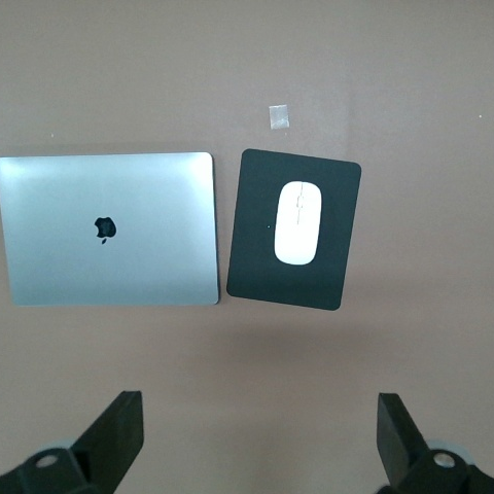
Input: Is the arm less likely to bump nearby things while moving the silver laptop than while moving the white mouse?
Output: No.
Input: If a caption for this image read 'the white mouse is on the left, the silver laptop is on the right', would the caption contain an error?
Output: Yes.
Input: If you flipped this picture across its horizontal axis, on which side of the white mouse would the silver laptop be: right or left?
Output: Left.
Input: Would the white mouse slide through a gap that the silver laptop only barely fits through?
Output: Yes.
